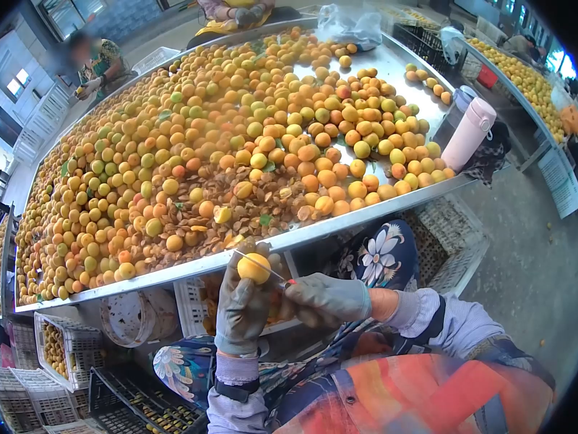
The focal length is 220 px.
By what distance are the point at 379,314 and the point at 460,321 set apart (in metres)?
0.137

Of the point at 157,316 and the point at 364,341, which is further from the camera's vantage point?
the point at 157,316

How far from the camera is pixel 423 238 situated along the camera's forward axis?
79.0 centimetres

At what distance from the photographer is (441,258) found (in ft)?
2.518

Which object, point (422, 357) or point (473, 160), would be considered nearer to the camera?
point (422, 357)

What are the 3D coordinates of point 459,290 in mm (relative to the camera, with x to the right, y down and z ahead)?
(507, 207, 484)

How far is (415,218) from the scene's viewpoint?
0.810 meters

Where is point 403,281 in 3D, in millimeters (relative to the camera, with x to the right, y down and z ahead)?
(211, 116, 356)

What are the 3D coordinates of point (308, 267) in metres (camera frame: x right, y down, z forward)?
(0.071, 0.186, 0.798)

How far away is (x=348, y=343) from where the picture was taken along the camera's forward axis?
0.346m

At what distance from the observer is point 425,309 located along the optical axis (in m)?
0.256

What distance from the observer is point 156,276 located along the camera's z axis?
0.384 metres

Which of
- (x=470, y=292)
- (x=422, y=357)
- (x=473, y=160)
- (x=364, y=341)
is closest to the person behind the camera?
(x=422, y=357)

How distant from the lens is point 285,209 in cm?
44.5

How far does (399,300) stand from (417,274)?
0.445 ft

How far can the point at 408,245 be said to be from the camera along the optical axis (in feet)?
1.190

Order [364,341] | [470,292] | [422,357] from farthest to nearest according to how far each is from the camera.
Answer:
[470,292], [364,341], [422,357]

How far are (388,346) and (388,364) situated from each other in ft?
0.298

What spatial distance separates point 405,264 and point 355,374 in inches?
8.39

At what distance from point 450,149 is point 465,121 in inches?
3.69

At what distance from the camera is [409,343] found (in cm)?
26.2

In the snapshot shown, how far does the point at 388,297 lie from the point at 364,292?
43 millimetres

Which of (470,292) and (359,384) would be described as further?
(470,292)
